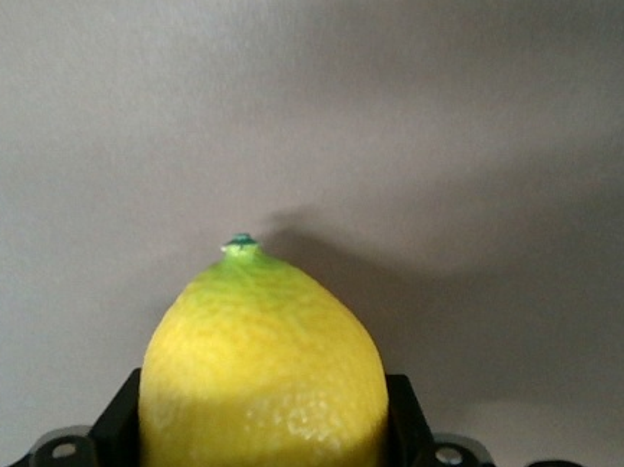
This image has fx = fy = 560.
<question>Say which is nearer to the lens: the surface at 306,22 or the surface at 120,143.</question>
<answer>The surface at 306,22</answer>
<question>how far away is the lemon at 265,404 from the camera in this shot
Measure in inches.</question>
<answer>4.7 inches</answer>
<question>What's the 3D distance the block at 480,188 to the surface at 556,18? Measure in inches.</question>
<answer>Not in view</answer>
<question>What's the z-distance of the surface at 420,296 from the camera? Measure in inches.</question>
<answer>6.3 inches</answer>
